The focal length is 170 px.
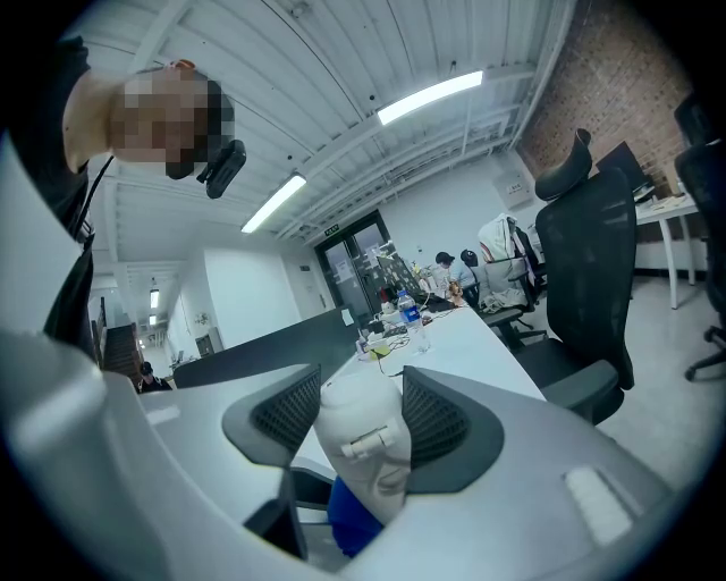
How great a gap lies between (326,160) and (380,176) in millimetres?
1226

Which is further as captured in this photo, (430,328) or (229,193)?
(229,193)

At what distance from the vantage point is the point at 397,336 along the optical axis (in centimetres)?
84.2

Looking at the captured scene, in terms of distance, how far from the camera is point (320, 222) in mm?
3605

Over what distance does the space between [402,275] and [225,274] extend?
2.404m

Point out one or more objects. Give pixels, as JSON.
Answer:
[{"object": "white drink container", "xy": [360, 439]}, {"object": "bunched blue cloth", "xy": [353, 520]}]

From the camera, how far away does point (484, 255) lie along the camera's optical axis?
152.0 cm

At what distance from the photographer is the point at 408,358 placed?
21.86 inches

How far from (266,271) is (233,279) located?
0.644 meters

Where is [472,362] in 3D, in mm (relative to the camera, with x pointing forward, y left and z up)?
(370, -273, -198)

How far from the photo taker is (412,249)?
10.510 feet

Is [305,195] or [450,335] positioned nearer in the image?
[450,335]

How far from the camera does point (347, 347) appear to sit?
0.752 meters

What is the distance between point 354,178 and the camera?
2.401m

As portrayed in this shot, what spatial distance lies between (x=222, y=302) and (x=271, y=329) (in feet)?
2.746

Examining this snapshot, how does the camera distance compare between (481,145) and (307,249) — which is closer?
(481,145)

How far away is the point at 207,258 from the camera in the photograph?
185.8 centimetres

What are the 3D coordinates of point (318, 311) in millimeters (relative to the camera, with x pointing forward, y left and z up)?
(3637, 979, -597)
